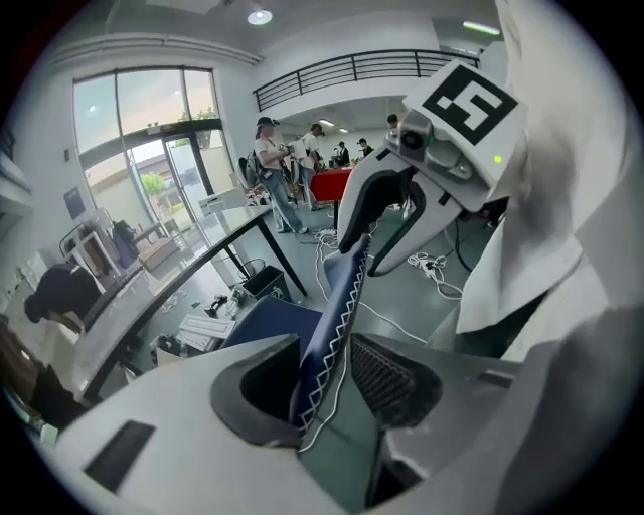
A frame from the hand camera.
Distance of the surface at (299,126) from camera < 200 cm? no
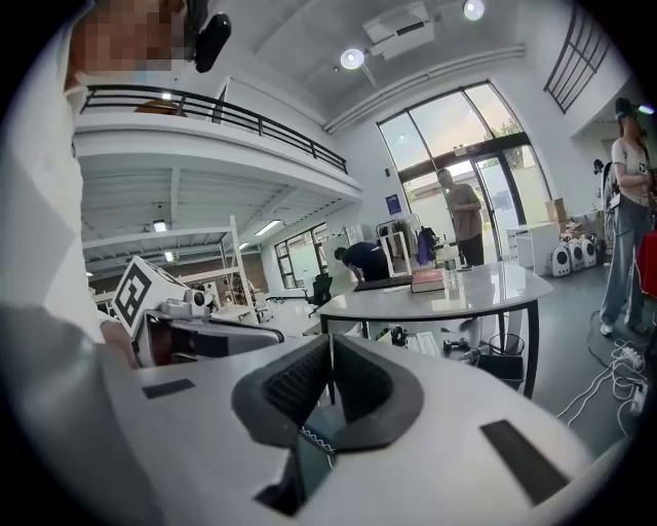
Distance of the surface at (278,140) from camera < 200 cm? no
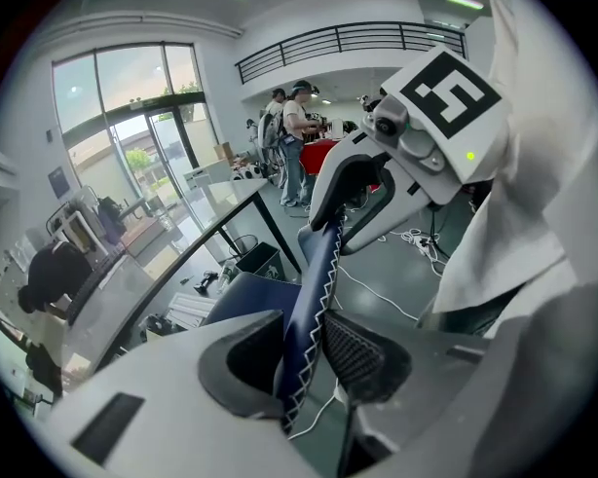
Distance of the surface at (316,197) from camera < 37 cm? yes
